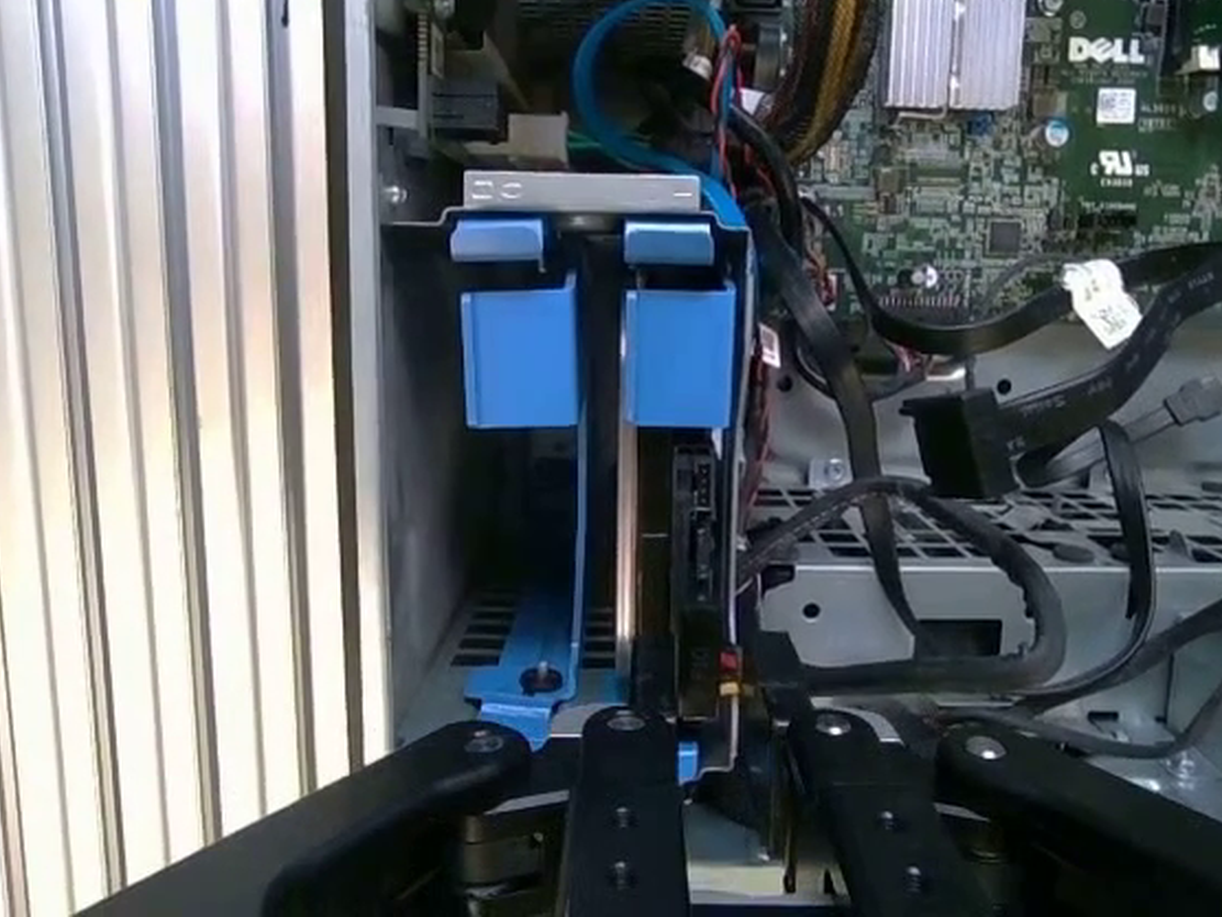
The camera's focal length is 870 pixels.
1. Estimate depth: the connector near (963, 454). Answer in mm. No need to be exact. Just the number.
115
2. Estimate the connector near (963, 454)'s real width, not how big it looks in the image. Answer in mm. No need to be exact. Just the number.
11
